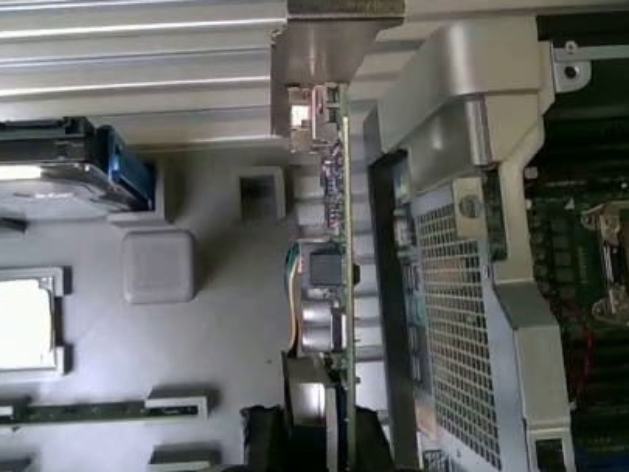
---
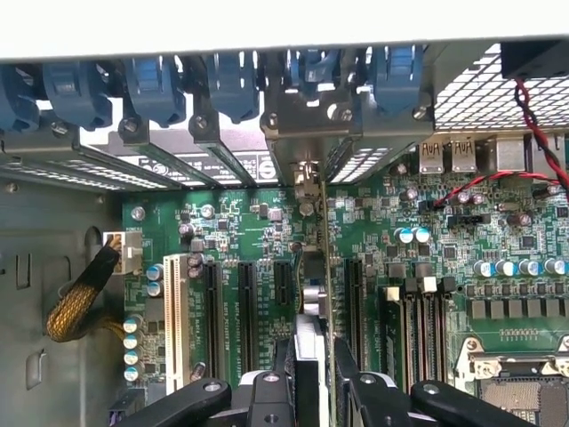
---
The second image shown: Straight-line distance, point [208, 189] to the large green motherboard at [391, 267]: 0.117 metres.
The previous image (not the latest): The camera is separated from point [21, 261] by 0.369 metres.
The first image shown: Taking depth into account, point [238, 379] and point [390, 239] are 0.127 metres apart.
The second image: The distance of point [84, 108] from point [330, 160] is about 0.082 metres.
